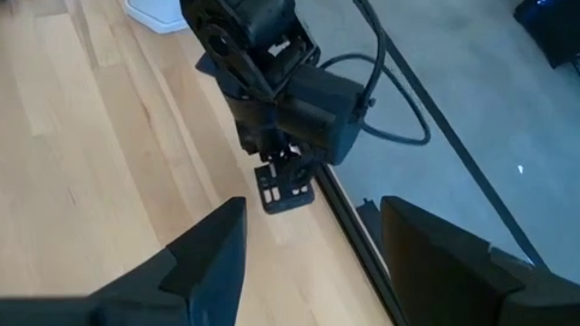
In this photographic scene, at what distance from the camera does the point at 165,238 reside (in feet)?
1.602

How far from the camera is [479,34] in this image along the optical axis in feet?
7.889

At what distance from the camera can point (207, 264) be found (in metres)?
0.070

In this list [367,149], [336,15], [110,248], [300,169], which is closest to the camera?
[300,169]

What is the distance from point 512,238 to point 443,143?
533 millimetres

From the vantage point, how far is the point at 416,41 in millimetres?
2190

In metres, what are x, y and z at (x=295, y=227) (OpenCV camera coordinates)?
(0.007, 0.091, 0.555)

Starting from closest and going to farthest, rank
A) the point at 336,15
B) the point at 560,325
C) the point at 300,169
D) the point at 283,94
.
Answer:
the point at 560,325 → the point at 283,94 → the point at 300,169 → the point at 336,15

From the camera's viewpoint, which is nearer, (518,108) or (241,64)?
(241,64)

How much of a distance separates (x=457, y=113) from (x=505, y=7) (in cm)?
112.8

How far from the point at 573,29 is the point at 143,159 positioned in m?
2.753

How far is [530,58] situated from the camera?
247.8 centimetres

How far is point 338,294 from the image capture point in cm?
53.8

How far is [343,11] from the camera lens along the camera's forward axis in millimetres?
2061

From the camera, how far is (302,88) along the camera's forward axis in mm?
313

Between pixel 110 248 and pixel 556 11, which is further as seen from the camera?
pixel 556 11

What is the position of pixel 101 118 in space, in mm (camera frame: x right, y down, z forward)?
(-259, -61, 521)

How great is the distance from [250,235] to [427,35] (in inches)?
81.90

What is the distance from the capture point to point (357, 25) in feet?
6.762

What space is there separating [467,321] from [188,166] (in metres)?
0.500

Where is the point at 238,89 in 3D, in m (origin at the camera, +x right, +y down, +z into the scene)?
(-0.044, -0.063, 0.331)

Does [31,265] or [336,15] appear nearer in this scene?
[31,265]

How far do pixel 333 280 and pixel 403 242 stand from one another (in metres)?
0.475
